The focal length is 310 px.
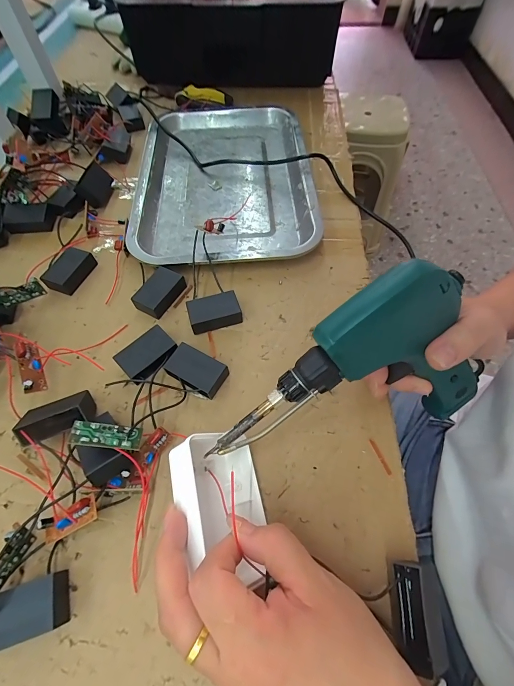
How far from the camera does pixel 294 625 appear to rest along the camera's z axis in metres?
0.14

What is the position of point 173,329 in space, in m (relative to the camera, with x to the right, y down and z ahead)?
(-0.080, -0.013, 0.297)

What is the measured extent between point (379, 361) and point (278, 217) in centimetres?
24.1

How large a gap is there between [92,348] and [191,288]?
0.358 ft

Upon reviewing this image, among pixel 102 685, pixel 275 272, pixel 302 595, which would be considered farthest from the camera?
pixel 275 272

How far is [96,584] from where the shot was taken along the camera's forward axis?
20.2 cm

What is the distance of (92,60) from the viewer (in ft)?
2.13

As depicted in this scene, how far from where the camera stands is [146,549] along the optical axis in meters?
0.21

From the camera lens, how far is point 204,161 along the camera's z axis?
423mm

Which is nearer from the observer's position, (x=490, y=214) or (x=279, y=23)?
(x=279, y=23)

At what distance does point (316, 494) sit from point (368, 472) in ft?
0.14

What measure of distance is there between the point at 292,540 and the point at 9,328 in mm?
317

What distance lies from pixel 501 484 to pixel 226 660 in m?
0.20

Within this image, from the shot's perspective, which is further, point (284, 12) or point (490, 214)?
point (490, 214)

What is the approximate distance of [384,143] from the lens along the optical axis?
1034 millimetres

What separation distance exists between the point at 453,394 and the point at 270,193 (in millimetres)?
305

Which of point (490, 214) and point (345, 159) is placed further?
point (490, 214)

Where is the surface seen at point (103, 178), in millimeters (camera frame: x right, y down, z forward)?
(-195, -210, 395)

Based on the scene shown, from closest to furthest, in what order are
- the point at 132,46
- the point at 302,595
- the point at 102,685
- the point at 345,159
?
1. the point at 302,595
2. the point at 102,685
3. the point at 345,159
4. the point at 132,46

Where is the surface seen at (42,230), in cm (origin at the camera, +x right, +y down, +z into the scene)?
(-25.0, -13.1, 36.2)

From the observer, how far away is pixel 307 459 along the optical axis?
23.7 cm

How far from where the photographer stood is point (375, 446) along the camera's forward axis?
0.786 ft

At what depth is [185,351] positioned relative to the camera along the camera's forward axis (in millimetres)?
267
